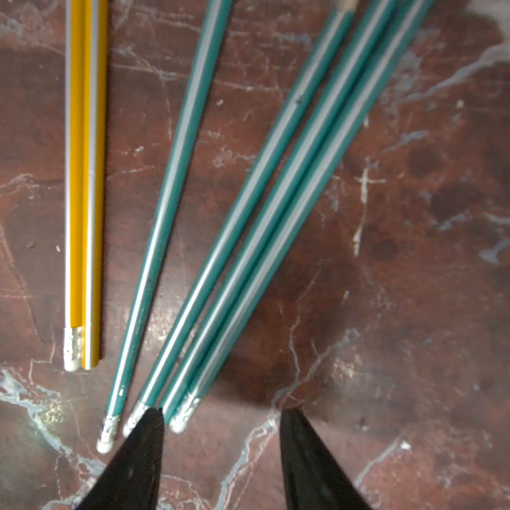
if the hand moves 3 cm straight ahead, does it still fall short of the marble seen at (444,324)
Answer yes or no. -> No
Does the ray from the fingers go within 4 cm of the marble seen at (444,324)? Answer yes or no. -> No
Calculate the end-effector-frame translation, excluding approach, that aligns the gripper with the stored teal pencil seen at (296,103). Give it in cm. Round it. -> Right 2 cm / up 9 cm
